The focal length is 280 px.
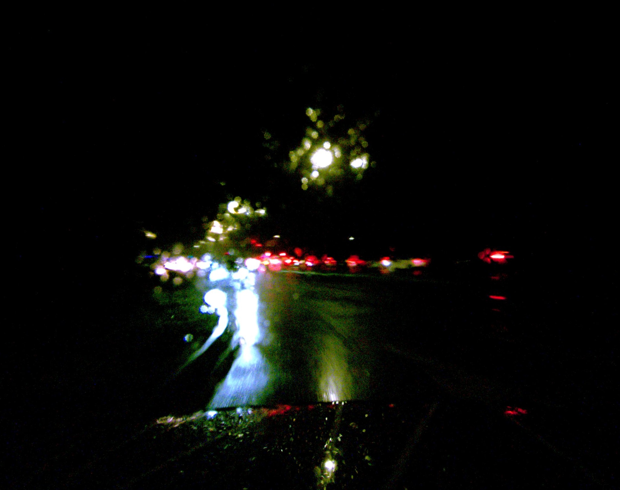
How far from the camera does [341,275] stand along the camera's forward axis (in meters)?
20.6

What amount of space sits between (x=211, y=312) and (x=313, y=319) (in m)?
3.20

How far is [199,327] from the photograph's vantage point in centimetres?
685

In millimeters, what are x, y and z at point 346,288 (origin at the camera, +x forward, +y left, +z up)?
(13931, -1819, -2157)

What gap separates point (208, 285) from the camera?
755 inches

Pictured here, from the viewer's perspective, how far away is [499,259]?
1667cm

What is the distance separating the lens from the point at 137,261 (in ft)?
67.0

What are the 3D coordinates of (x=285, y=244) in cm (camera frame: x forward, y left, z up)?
(8105, 666, 18)

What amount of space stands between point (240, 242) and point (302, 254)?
58.1 ft

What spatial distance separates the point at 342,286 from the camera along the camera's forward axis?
1386 centimetres

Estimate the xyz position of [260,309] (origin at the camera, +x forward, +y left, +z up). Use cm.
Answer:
(960, 164, -215)

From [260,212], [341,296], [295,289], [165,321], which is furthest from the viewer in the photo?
[260,212]

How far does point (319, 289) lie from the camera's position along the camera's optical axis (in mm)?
13910

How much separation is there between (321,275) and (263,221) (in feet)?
195

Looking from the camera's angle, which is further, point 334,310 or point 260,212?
point 260,212

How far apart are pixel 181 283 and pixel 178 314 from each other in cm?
1195

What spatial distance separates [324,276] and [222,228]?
50.7 m

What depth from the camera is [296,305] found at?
989 centimetres

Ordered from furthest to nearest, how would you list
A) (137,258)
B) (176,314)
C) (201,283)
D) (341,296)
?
(201,283) > (137,258) > (341,296) > (176,314)

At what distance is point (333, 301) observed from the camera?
33.8ft

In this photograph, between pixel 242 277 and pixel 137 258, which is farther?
pixel 137 258

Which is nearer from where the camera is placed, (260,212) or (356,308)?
(356,308)

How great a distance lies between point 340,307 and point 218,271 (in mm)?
10333
